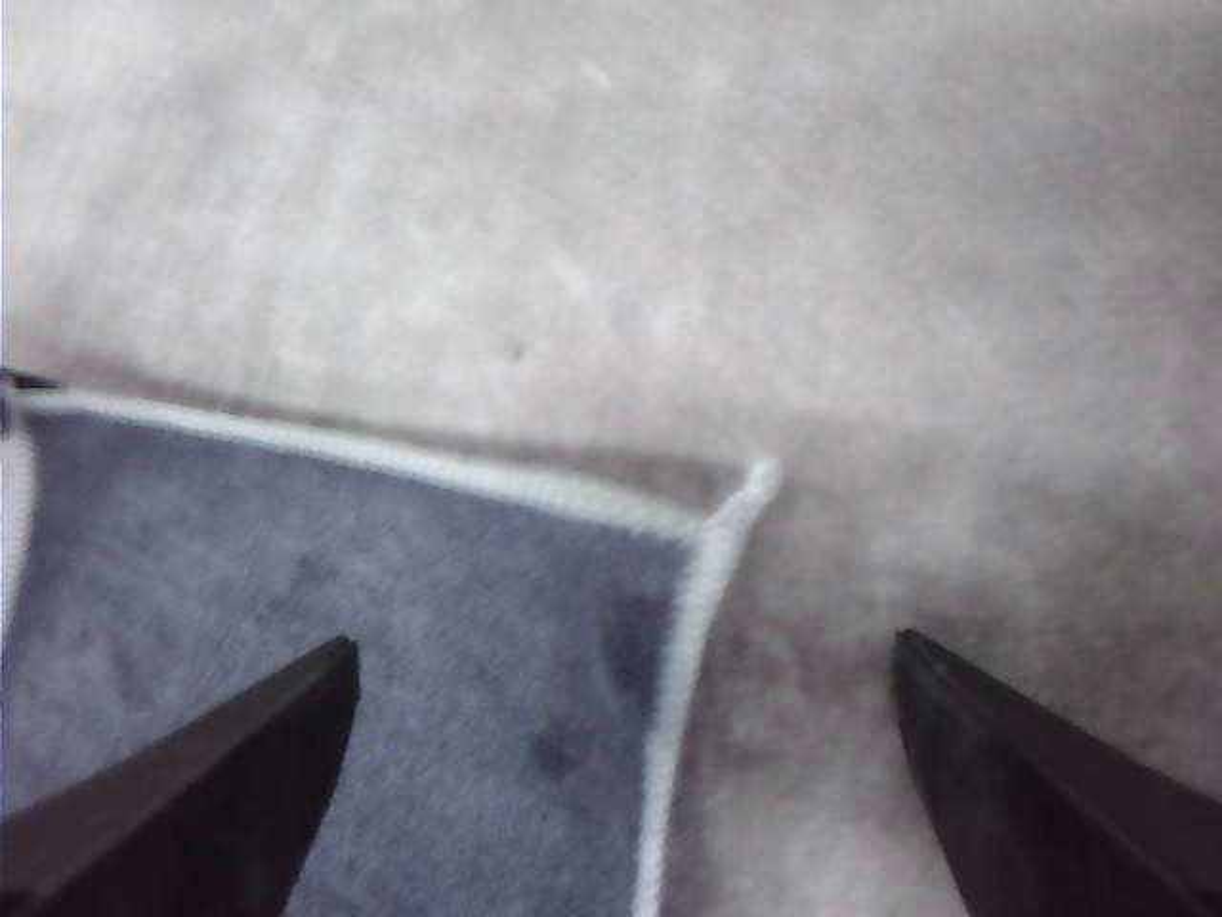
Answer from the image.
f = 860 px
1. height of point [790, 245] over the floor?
0.0 cm.
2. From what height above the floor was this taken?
12.9 cm.
